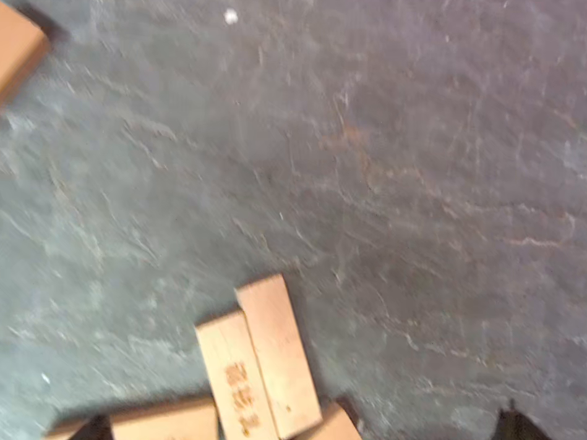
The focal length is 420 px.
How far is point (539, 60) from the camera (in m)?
0.317
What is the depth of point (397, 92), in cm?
27.4
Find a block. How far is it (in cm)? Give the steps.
Position in the image: (264, 300)
Edges: (258, 363), (303, 350)
Apparent size = sqrt((303 - 258)^2 + (363 - 350)^2) = 47 px
Actual size: about 2.4 cm
Distance from the camera = focal length * actual size / apparent size = 420 * 2.4 / 47 = 21.4 cm
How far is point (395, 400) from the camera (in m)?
0.251
